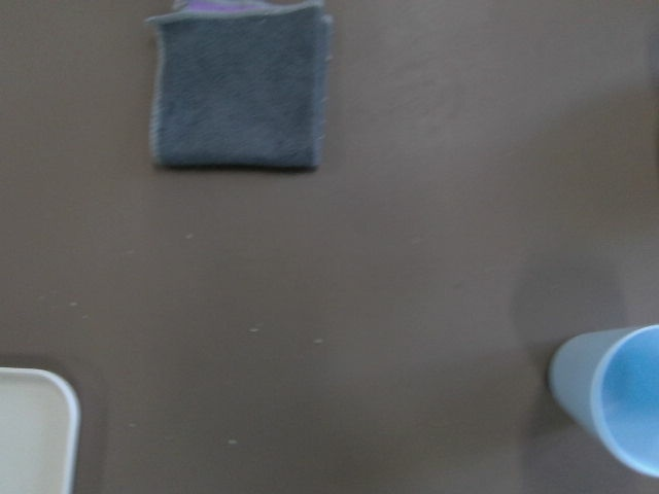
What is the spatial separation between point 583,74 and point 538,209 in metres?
0.11

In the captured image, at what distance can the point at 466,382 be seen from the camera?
32.8cm

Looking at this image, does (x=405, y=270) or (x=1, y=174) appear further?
(x=1, y=174)

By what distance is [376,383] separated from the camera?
331mm

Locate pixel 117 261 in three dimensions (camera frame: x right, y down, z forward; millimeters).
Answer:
(-157, 12, 351)

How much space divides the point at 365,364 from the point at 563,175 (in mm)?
197

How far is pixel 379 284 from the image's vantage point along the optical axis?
34.0 centimetres

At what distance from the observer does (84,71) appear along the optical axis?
0.37 m

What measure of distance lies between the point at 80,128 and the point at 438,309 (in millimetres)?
302

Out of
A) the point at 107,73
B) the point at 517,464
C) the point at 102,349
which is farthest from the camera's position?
the point at 107,73

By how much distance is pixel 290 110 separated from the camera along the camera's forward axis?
0.35 m

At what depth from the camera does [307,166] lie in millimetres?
347

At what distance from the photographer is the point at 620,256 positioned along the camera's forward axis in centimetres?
33.5

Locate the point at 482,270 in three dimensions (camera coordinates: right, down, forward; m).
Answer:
(0.108, 0.018, 0.338)

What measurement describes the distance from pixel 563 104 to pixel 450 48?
0.09 meters

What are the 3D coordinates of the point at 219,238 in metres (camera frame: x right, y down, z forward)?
(-0.081, -0.005, 0.349)

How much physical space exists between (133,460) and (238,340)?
0.361ft

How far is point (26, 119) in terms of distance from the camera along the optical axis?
0.37m

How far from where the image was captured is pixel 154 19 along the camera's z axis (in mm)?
361

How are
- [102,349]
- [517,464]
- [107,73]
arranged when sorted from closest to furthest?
1. [517,464]
2. [102,349]
3. [107,73]

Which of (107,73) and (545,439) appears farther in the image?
(107,73)

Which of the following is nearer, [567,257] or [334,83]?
[567,257]

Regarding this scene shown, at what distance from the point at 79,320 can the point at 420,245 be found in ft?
0.83
